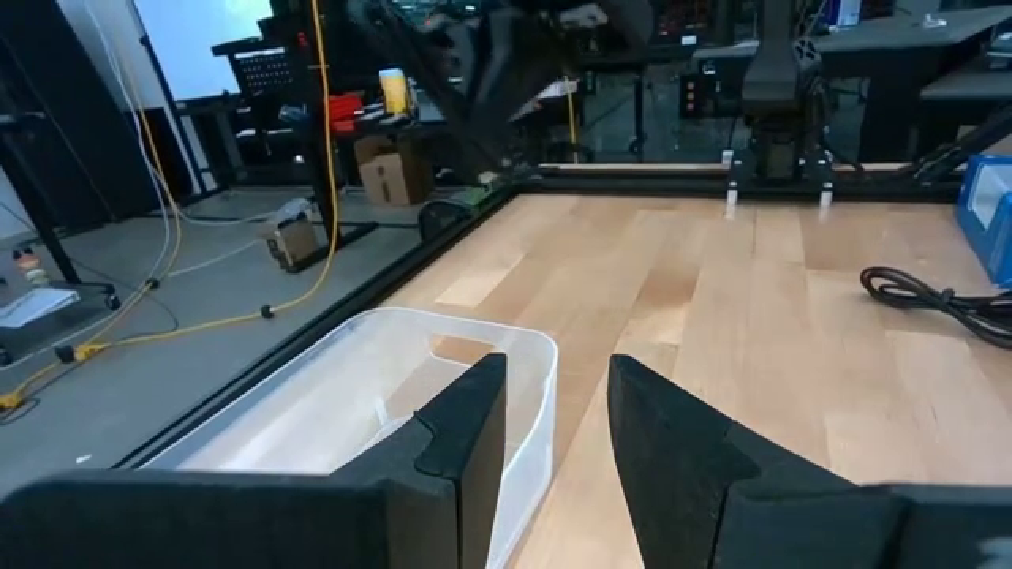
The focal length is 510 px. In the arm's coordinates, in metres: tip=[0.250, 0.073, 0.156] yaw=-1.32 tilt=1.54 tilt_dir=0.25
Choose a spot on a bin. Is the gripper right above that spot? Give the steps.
Bin: at (396, 372)
Spot straight below the gripper: below the image
Gap right in the image ≈ -0.107 m
Gap up in the image ≈ 0.233 m
Image right, in the arm's axes = (cos(yaw), sin(yaw)) = (cos(-1.32), sin(-1.32)) = (0.248, -0.969)
Image up, in the arm's axes = (-sin(yaw), cos(yaw)) = (0.969, 0.248)
Move = gap right · image right + gap up · image up = -0.107 · (0.248, -0.969) + 0.233 · (0.969, 0.248) = (0.199, 0.161) m
New position = tip + move = (0.250, 0.073) + (0.199, 0.161) = (0.449, 0.234) m
Length of the move = √(0.199² + 0.161²) = 0.256 m
Lined up (within 0.02 m)? 0.256 ≥ 0.02, so no
